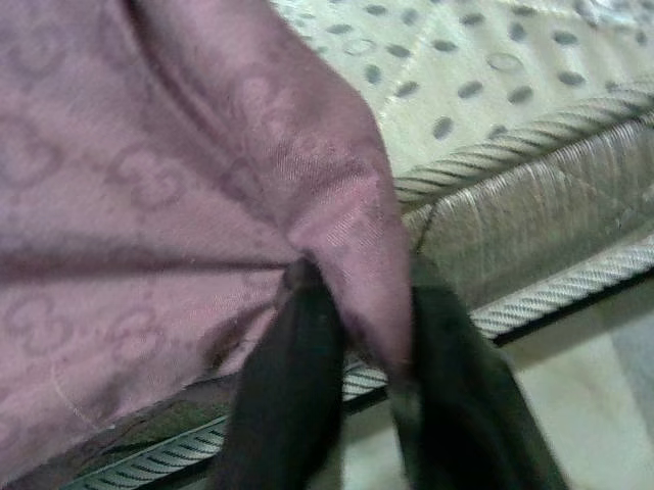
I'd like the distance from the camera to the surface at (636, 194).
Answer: About 5.5 in
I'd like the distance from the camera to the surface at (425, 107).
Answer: About 5.1 in
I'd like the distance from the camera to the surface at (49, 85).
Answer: About 3.9 in
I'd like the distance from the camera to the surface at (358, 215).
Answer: About 2.7 in
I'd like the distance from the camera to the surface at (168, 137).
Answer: About 3.9 in
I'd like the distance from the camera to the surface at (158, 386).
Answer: About 3.8 in
